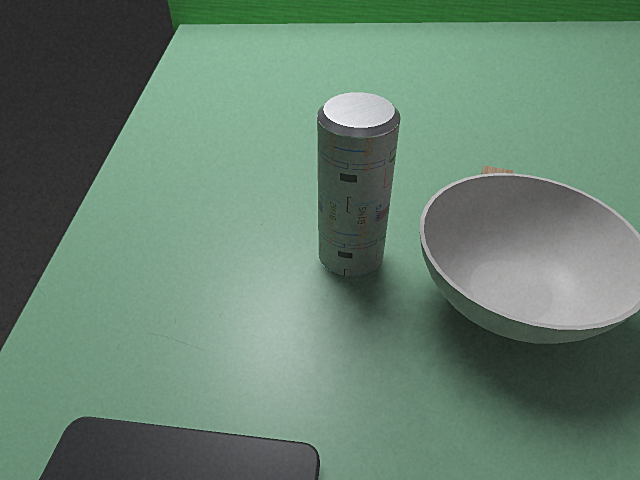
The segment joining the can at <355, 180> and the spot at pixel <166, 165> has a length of 25.9 centimeters.
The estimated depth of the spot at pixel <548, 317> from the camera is 34.7 centimeters.
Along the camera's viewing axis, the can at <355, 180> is 31.2 centimeters out.
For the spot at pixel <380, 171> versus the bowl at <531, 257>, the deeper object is the bowl at <531, 257>.
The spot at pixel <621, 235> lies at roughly 34.4 centimeters from the camera.
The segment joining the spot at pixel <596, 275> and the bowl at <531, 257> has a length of 4.9 centimeters.
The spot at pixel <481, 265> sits 38.5 centimeters from the camera.
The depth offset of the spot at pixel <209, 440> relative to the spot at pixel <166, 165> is -21.4 centimeters.
